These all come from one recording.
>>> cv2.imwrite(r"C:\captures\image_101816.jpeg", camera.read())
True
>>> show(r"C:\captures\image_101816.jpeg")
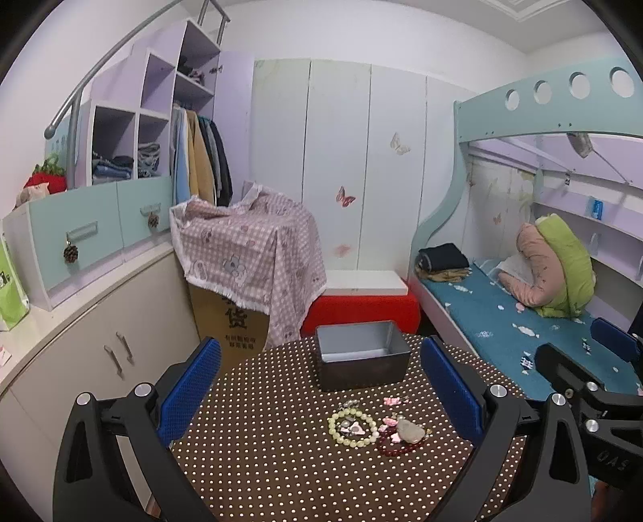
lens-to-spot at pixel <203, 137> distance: 1.08 m
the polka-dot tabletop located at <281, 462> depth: 0.24 m
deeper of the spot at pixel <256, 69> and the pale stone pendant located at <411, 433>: The spot at pixel <256, 69>
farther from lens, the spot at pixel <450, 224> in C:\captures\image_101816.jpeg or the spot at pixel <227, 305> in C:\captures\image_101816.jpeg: The spot at pixel <450, 224> in C:\captures\image_101816.jpeg
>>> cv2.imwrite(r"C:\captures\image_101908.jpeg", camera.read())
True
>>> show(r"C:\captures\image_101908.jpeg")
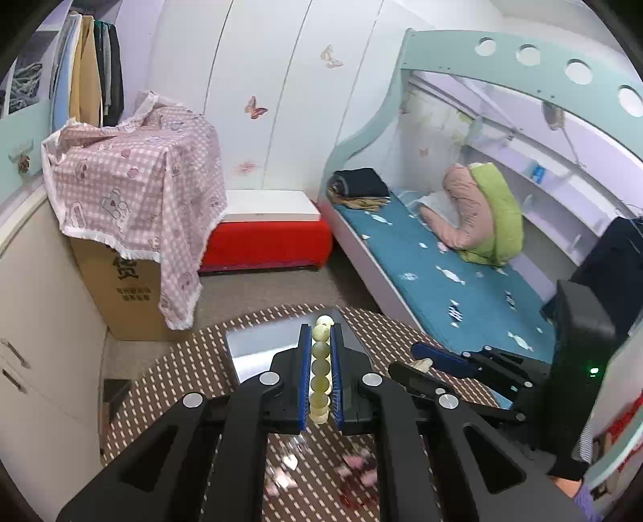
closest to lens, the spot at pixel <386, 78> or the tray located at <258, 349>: The tray located at <258, 349>
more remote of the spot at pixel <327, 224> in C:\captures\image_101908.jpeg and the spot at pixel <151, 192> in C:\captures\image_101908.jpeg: The spot at pixel <327, 224> in C:\captures\image_101908.jpeg
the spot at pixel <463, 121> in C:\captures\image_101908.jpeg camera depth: 1.50 m
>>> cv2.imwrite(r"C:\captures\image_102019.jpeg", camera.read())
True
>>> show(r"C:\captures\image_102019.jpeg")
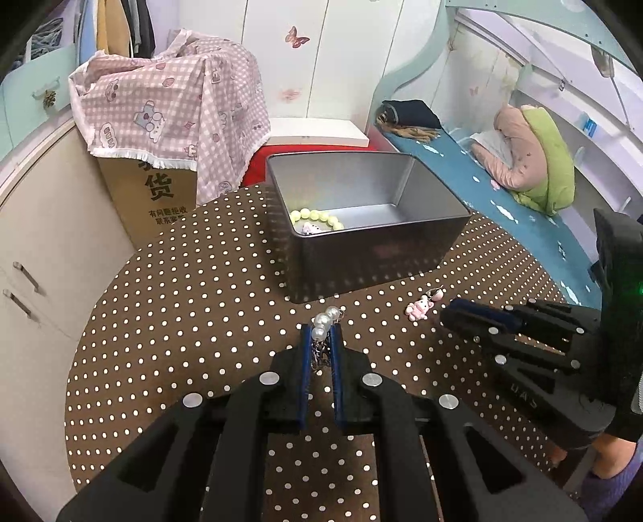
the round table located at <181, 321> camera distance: 0.16 m
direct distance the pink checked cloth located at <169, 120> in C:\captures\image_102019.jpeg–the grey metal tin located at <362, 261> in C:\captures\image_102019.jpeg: 0.62 m
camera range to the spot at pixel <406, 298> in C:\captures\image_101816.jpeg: 1.43 m
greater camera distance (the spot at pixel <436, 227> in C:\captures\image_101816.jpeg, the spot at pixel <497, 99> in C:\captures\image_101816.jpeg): The spot at pixel <436, 227> in C:\captures\image_101816.jpeg
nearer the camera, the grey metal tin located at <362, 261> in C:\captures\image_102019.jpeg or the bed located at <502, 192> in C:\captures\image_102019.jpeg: The grey metal tin
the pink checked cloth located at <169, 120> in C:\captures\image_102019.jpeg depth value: 0.45 m
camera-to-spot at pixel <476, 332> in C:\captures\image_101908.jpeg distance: 0.84 m
